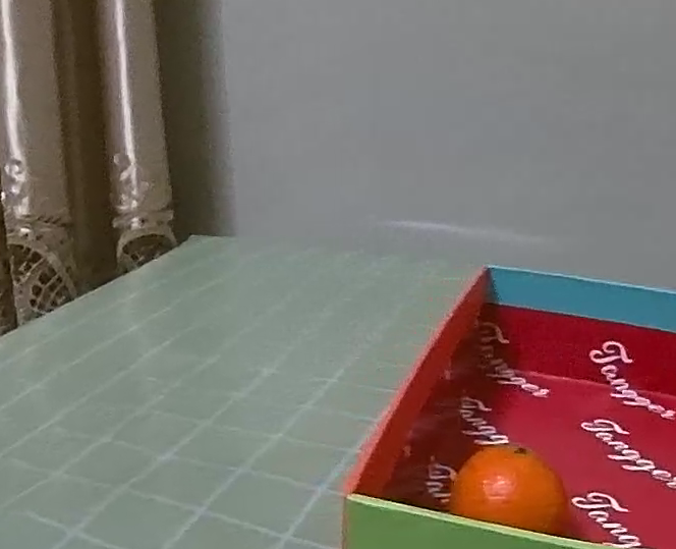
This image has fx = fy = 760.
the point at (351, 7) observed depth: 0.677 metres.
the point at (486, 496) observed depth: 0.245 metres.
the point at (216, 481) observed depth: 0.306 metres.
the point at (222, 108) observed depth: 0.755 metres.
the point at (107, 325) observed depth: 0.490 metres.
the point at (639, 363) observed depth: 0.388 metres.
